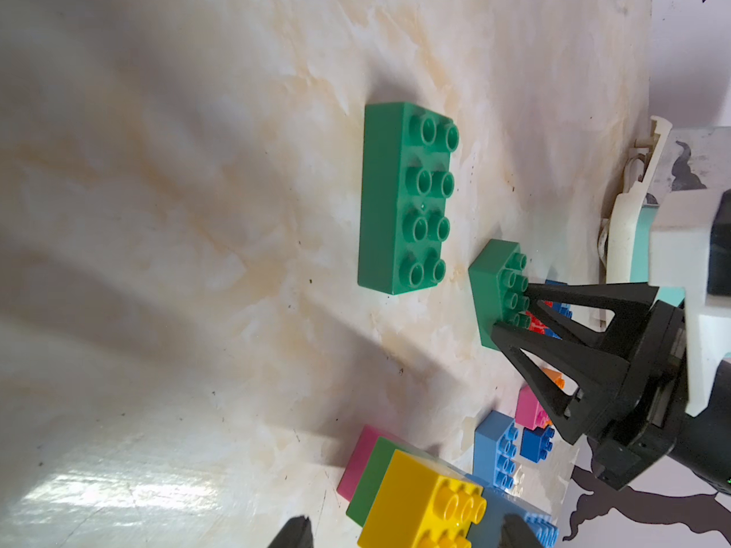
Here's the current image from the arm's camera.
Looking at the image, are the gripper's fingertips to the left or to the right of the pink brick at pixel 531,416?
Left.
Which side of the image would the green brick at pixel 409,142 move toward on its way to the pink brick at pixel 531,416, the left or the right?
Right.
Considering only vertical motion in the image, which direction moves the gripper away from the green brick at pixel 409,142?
Down.
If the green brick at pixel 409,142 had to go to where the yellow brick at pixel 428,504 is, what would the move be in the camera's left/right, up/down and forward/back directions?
Right 0.2 inches; down 4.4 inches; back 0.5 inches.
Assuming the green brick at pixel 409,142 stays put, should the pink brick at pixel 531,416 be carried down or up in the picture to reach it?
Up.
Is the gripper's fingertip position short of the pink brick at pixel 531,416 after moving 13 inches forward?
No.
